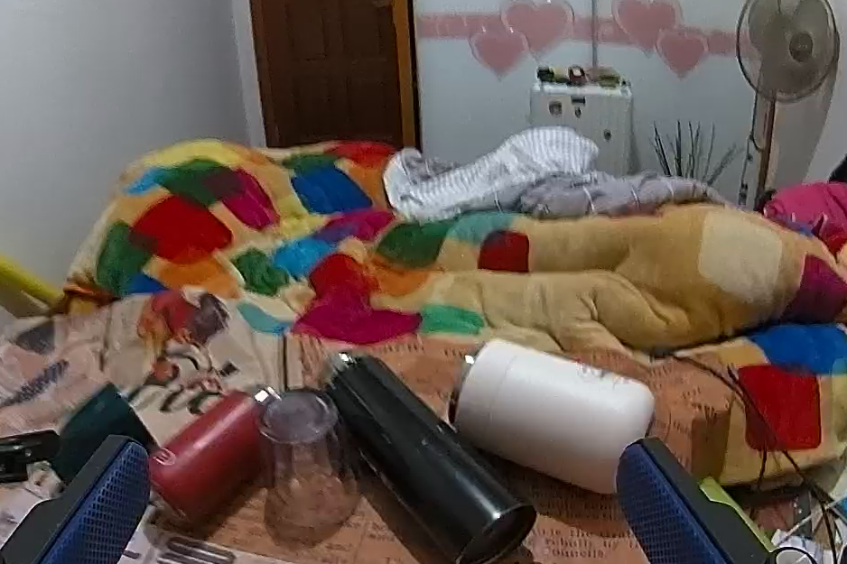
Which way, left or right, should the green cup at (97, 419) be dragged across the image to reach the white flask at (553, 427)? right
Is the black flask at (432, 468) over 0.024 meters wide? yes
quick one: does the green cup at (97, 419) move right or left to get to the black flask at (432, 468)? right
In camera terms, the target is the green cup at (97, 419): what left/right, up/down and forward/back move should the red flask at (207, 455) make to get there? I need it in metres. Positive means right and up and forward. (-0.10, 0.01, 0.03)
